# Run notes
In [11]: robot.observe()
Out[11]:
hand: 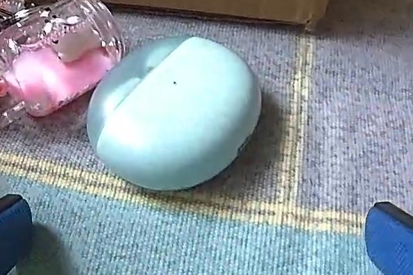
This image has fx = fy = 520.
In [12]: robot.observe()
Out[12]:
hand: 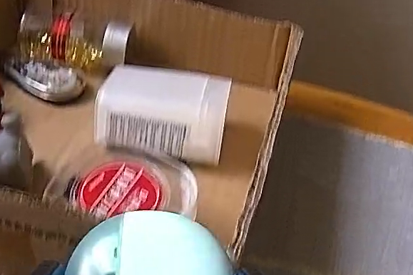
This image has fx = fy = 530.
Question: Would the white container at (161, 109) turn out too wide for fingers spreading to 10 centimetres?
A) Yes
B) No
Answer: B

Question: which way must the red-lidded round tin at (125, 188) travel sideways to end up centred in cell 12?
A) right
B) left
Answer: A

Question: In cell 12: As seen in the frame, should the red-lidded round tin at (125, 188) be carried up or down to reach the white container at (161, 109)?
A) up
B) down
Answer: A

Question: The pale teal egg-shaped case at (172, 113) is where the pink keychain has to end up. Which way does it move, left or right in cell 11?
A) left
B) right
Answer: B

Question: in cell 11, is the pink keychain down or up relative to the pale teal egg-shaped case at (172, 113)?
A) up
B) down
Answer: A

